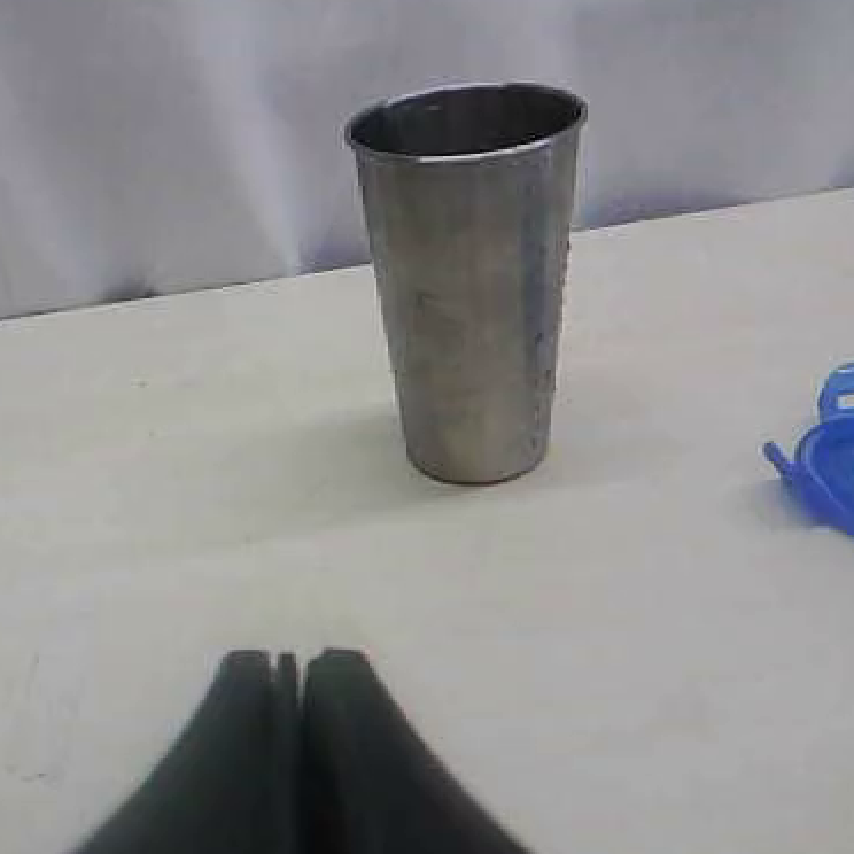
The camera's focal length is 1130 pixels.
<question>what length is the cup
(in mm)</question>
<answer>155</answer>
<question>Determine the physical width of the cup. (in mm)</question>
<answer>71</answer>
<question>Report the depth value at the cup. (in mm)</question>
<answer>381</answer>
